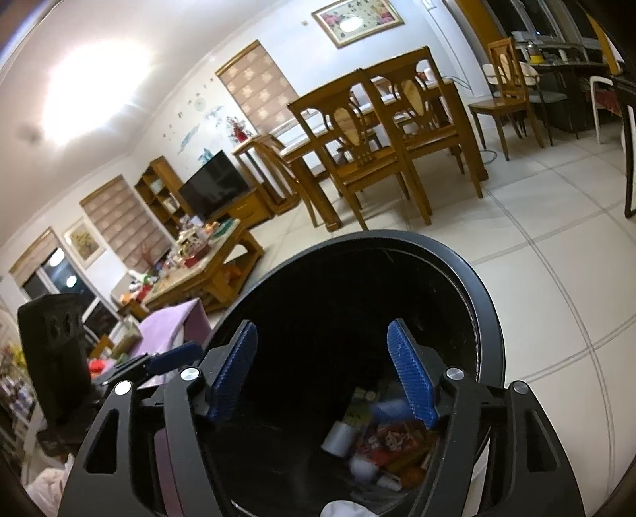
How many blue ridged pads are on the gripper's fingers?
There are two blue pads.
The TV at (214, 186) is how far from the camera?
About 10.8 ft
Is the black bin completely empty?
No, it has items in it.
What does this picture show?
A gripper is held over an open black bin with some items inside, in a tiled living and dining room with wooden furniture.
